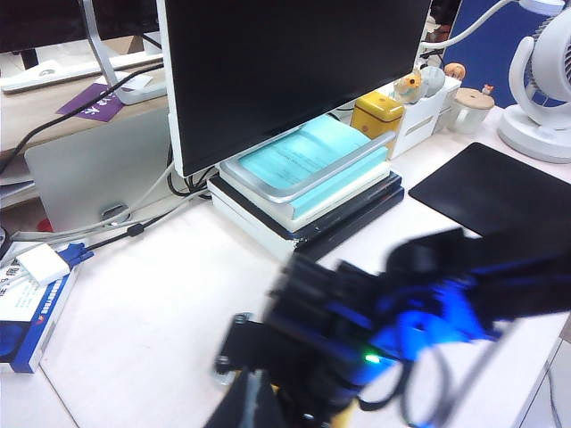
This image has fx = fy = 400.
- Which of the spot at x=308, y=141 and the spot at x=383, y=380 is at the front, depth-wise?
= spot at x=383, y=380
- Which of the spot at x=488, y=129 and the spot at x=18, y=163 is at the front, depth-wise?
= spot at x=18, y=163
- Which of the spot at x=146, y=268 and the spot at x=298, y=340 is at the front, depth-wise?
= spot at x=298, y=340
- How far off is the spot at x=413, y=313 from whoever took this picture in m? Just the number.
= 0.254
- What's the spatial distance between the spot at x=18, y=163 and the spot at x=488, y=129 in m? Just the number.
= 1.008
